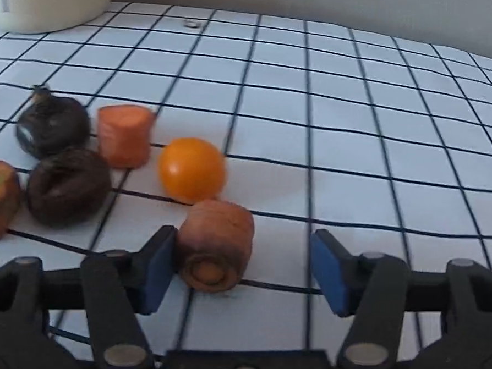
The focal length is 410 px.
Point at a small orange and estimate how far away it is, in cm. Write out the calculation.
Location: (191, 163)
Edges: (159, 172), (225, 168)
Size in pixels = √((225 − 159)² + (172 − 168)²) = 66 px
Actual size ≈ 3.1 cm
Distance from the camera = focal length × actual size ÷ size in pixels = 410 × 3.1 ÷ 66 = 19.3 cm
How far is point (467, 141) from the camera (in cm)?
26.6
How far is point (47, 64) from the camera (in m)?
0.300
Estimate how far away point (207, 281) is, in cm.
13.8
